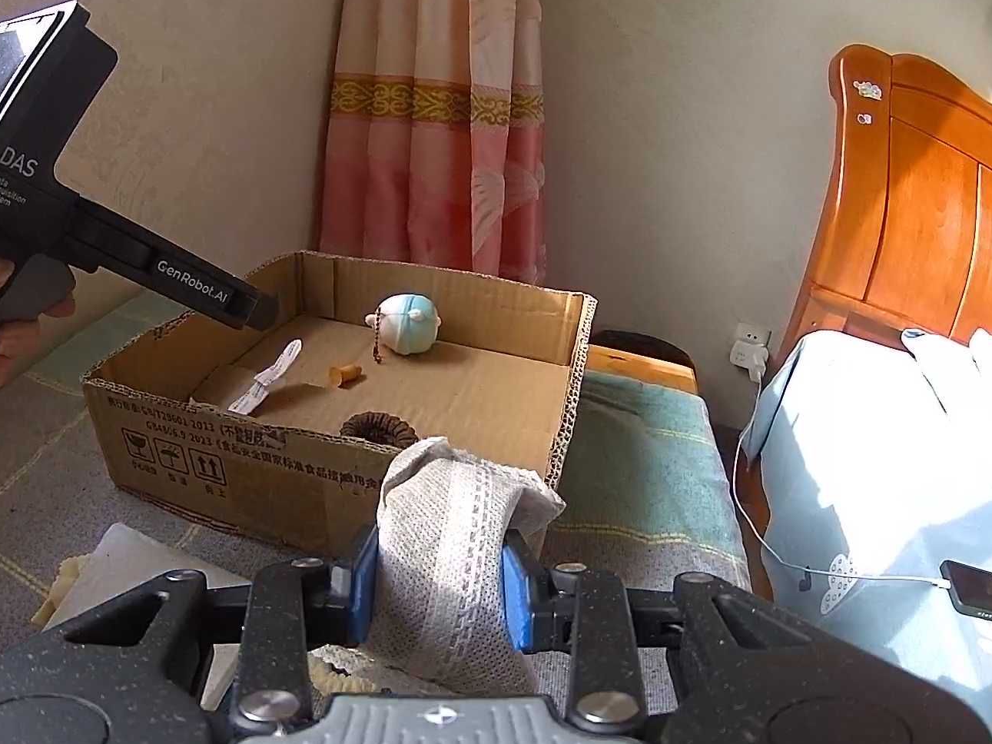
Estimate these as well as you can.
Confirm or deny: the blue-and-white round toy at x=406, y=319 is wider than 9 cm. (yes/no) no
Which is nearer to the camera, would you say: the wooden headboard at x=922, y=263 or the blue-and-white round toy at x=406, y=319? the blue-and-white round toy
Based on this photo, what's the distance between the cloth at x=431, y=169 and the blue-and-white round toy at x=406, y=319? 50.8 cm
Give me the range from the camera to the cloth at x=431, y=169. 82.4 cm
